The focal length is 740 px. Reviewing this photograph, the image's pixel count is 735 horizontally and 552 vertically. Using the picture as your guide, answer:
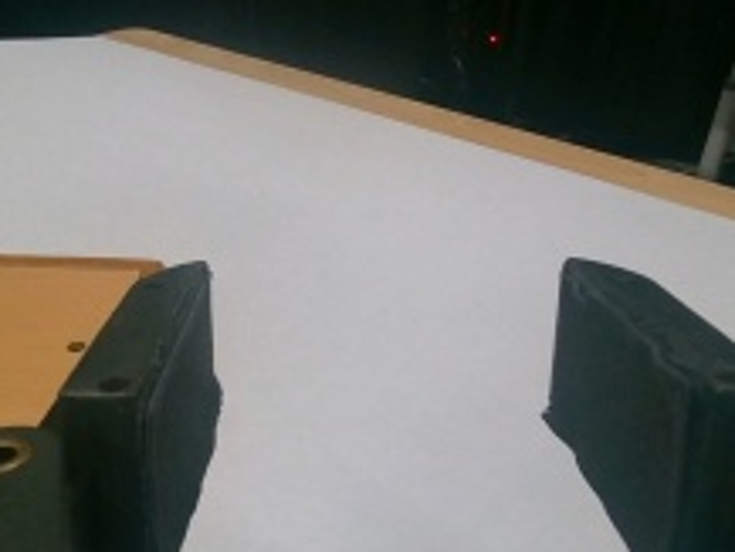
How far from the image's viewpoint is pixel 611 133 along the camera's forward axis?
2147 millimetres

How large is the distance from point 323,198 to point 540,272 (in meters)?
0.12

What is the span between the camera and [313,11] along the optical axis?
5.588ft

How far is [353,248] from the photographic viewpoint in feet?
1.16

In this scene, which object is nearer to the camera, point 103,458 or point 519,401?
point 103,458

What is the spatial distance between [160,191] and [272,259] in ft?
0.30

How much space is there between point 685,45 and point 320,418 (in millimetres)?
2008

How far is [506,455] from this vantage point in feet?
0.80

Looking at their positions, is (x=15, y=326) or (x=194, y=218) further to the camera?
(x=194, y=218)

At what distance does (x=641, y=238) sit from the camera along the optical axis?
1.255 feet

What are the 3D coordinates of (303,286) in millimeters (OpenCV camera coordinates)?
(-29, 4, 323)

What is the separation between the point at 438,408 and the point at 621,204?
0.21 m

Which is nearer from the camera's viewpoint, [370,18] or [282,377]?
[282,377]

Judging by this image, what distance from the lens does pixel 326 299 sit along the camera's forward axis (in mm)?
314

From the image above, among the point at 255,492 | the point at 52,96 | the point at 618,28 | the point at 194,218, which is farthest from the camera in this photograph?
the point at 618,28

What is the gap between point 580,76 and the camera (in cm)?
210.0

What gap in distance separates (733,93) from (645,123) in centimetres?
54.2

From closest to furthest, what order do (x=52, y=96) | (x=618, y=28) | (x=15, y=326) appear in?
(x=15, y=326) → (x=52, y=96) → (x=618, y=28)

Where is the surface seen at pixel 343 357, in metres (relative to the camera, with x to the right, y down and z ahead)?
(-0.009, 0.031, 0.282)

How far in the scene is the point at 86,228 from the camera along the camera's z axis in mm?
351

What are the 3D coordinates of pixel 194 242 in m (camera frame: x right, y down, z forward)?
(-0.083, -0.016, 0.348)

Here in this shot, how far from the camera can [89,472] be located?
68 mm

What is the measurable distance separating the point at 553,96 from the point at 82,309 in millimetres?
2076
